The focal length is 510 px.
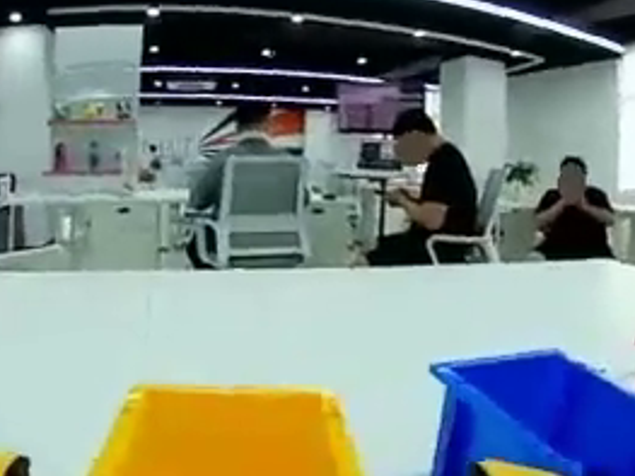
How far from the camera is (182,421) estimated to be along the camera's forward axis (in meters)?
0.26

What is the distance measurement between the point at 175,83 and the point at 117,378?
4.75m

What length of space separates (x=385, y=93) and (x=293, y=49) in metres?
2.21

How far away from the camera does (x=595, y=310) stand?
72.7cm

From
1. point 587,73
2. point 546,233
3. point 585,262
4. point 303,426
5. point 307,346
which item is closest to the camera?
point 303,426

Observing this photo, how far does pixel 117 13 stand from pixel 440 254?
3896 mm

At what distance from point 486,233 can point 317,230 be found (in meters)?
1.09

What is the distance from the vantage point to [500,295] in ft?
2.68

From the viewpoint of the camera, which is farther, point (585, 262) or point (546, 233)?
point (546, 233)

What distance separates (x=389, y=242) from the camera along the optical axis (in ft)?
8.18

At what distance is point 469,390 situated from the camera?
27.9cm

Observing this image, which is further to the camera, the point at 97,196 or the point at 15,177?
the point at 15,177

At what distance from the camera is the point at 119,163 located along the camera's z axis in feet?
11.58

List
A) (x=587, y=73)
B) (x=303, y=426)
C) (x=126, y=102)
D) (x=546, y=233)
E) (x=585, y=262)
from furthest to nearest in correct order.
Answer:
1. (x=587, y=73)
2. (x=126, y=102)
3. (x=546, y=233)
4. (x=585, y=262)
5. (x=303, y=426)

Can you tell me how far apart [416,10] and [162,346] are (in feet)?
16.43

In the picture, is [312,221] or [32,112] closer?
[312,221]

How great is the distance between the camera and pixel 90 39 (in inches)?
139.15

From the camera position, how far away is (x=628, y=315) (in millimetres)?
699

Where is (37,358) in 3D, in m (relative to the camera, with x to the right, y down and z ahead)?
(-0.280, 0.126, 0.452)

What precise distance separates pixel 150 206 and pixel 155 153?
201.4 centimetres

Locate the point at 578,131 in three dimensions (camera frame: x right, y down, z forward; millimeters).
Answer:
(2958, -1146, 5104)

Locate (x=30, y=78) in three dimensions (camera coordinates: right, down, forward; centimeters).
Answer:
(-275.9, -158.4, 424.3)

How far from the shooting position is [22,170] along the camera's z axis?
4261mm
